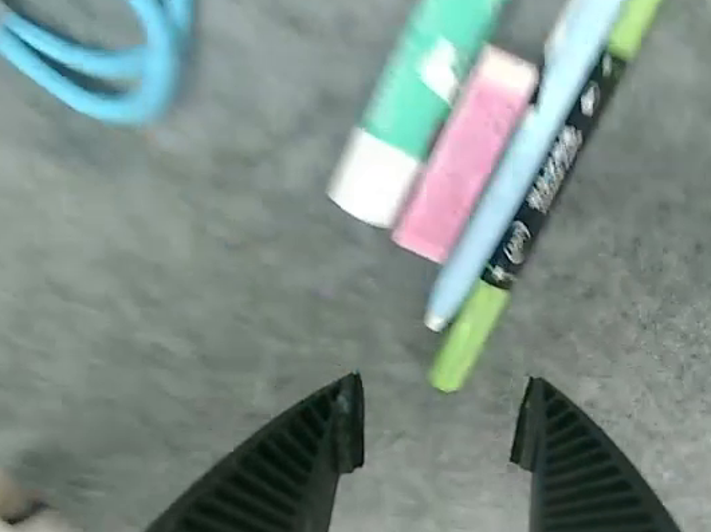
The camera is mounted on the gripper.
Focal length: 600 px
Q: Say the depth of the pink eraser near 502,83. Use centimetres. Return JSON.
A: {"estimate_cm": 16.4}
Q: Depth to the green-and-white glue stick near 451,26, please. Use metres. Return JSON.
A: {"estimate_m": 0.158}
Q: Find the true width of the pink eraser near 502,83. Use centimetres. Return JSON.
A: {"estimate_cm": 1.8}
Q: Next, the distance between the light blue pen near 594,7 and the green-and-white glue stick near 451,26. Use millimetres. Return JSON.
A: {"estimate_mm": 40}
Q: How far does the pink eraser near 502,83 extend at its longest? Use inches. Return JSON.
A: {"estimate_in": 2.4}
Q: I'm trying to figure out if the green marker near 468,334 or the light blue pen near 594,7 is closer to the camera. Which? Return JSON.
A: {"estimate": "light blue pen"}
